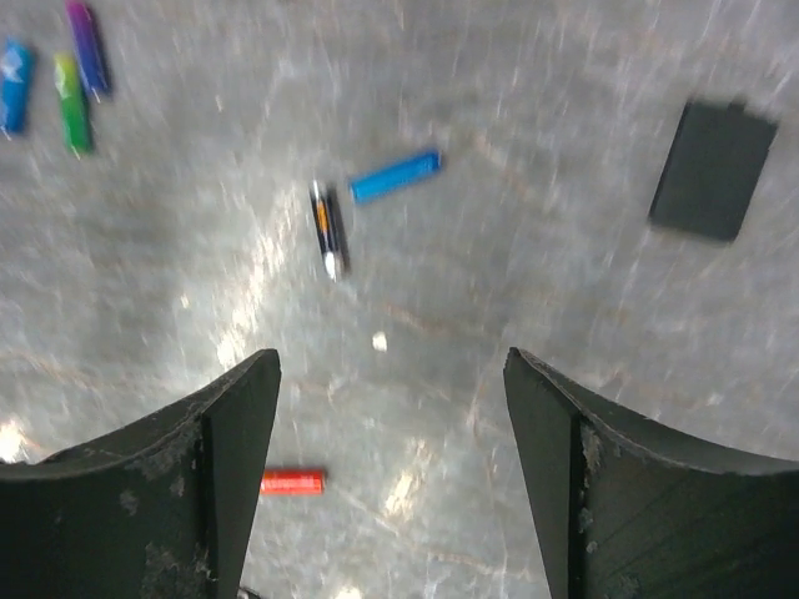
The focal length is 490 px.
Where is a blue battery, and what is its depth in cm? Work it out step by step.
Pixel: (415, 169)
Edge pixels: (352, 194), (440, 159)
Span in pixels = √((440 − 352)² + (194 − 159)²) = 95 px
Actual span ≈ 4.2 cm
Depth = focal length × actual span / span in pixels = 490 × 4.2 / 95 = 21.7 cm
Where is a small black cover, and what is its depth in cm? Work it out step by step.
Pixel: (719, 149)
Edge pixels: (691, 233), (736, 103)
Span in pixels = √((736 − 691)² + (233 − 103)²) = 138 px
Actual span ≈ 5.9 cm
Depth = focal length × actual span / span in pixels = 490 × 5.9 / 138 = 20.9 cm
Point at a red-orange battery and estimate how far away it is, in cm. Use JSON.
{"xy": [279, 481], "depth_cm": 23.7}
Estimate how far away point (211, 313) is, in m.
0.239
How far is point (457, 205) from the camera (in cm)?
22.5
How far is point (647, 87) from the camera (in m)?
0.213
